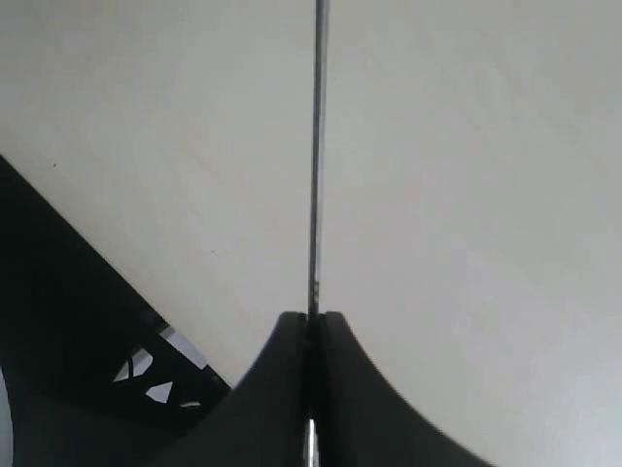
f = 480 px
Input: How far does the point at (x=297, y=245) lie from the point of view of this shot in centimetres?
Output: 23.8 centimeters
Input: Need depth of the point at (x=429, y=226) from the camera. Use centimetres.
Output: 23.1 centimeters
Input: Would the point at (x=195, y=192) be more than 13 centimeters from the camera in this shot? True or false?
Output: true
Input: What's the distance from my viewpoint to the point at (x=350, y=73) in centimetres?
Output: 22.1 centimeters
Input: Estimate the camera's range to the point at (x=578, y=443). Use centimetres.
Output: 24.6 centimeters
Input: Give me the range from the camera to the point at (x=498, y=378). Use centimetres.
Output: 24.3 centimeters
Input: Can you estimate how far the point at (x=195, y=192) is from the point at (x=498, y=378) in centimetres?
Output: 17.8 centimeters
